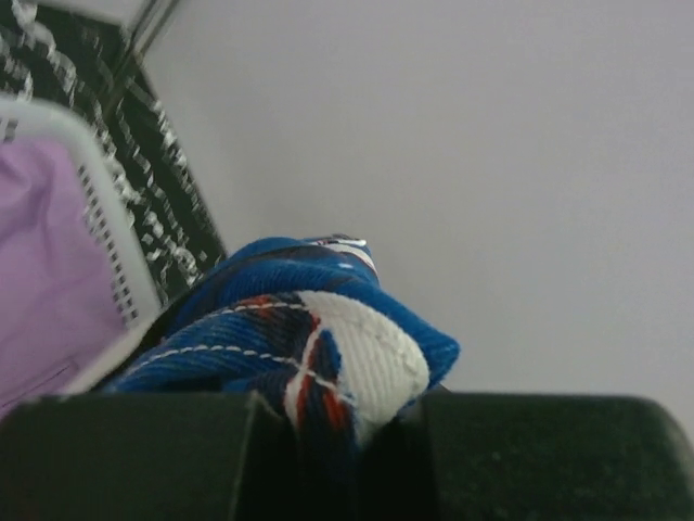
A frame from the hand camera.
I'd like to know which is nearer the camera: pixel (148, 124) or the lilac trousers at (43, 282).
the lilac trousers at (43, 282)
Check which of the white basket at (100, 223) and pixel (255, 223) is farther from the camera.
pixel (255, 223)
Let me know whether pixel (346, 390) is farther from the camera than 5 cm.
yes
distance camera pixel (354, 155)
46.3 cm
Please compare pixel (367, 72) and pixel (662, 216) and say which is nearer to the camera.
pixel (662, 216)
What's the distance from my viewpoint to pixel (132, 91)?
55.2 cm
